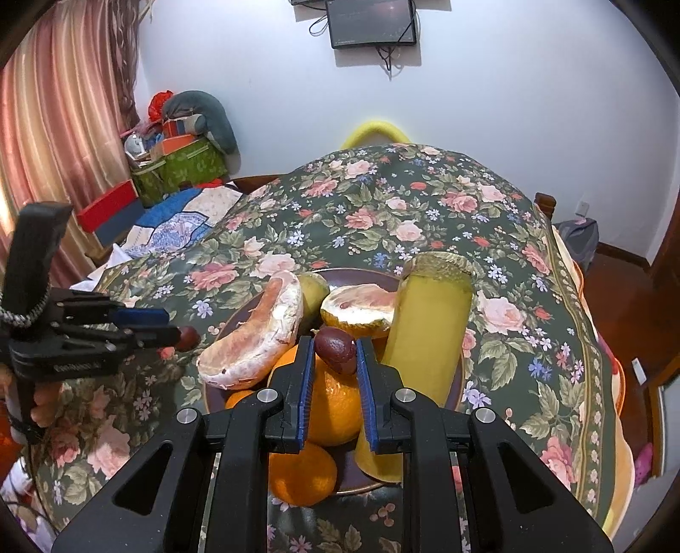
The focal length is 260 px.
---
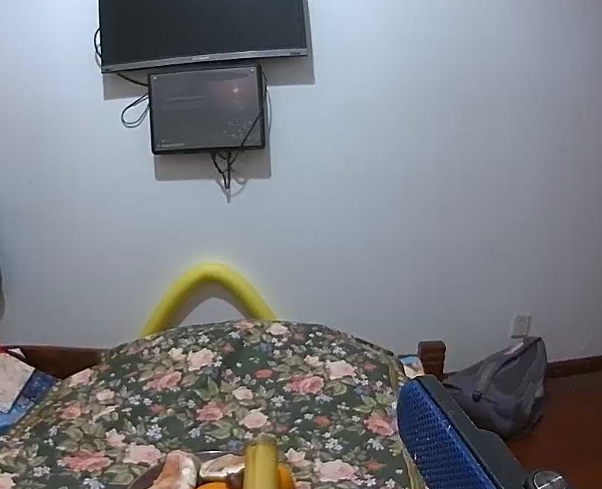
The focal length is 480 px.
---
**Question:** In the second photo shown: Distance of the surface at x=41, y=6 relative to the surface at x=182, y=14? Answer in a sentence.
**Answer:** The vector from the surface at x=182, y=14 to the surface at x=41, y=6 has a length of 61.4 centimetres.

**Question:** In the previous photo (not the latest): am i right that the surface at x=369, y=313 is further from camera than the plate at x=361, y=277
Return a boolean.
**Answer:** False

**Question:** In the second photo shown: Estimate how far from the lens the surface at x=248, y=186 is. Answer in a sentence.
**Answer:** The camera's distance to the surface at x=248, y=186 comes out to 169.0 centimetres.

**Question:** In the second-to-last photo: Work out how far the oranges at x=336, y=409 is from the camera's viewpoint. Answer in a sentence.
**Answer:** From the lens, the oranges at x=336, y=409 are about 12.0 centimetres away.

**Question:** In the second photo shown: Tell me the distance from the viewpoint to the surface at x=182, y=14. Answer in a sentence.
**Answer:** The surface at x=182, y=14 has a depth from the camera of 149.1 centimetres.

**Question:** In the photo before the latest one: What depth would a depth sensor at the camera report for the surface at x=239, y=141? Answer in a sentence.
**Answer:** The z-distance from the camera to the surface at x=239, y=141 is 142.3 centimetres.

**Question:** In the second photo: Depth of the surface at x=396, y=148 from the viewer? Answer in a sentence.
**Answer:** The surface at x=396, y=148 lies at roughly 168.3 centimetres from the camera.

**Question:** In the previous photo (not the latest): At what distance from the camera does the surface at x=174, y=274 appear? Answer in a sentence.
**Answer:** The depth of the surface at x=174, y=274 is 29.4 centimetres.

